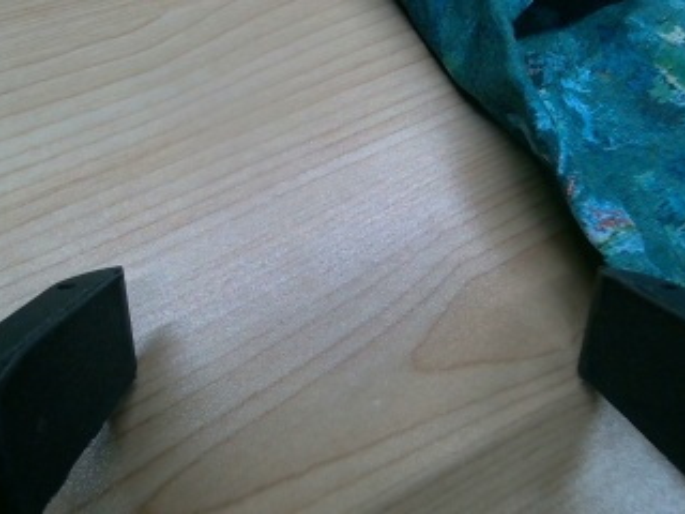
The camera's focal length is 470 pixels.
depth at the shirt located at (x=647, y=138): 12.8 centimeters
measured distance the shirt located at (x=647, y=138) to point (x=581, y=144): 1.9 centimeters
depth at point (x=150, y=491): 8.4 centimeters
point (x=493, y=414) z-depth: 9.5 centimeters
